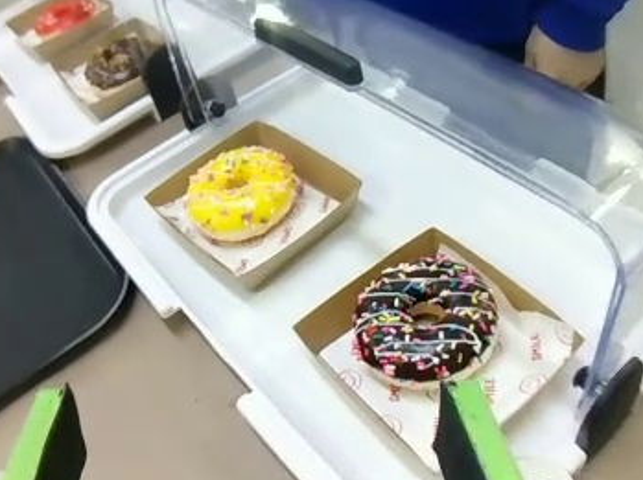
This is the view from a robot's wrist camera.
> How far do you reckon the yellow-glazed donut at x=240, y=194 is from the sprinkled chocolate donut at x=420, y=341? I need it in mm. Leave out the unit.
204
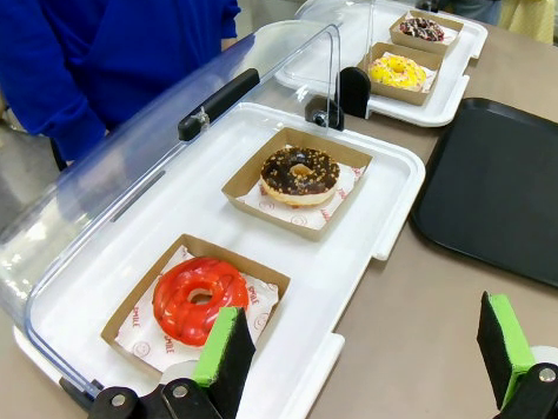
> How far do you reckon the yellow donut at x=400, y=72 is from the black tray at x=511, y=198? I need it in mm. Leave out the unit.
283
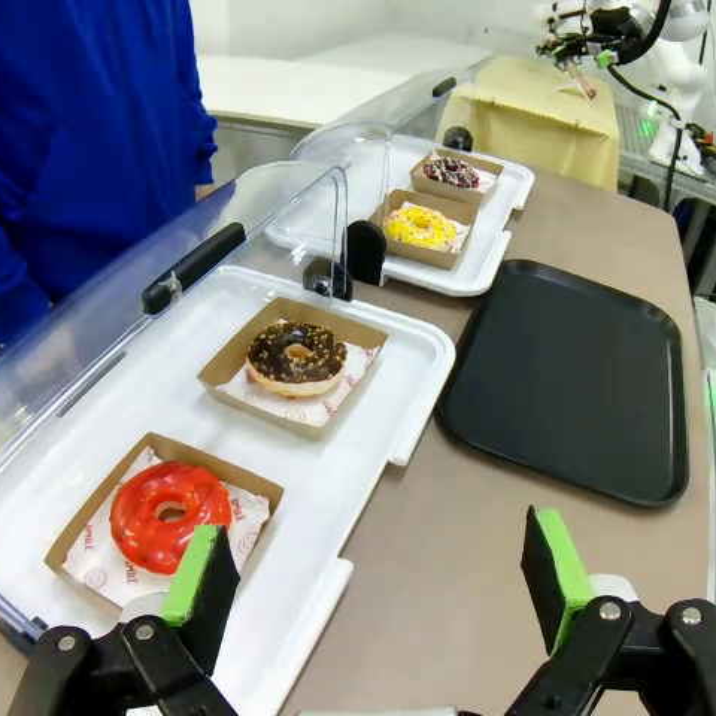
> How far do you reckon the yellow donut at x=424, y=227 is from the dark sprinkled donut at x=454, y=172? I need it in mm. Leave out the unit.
205
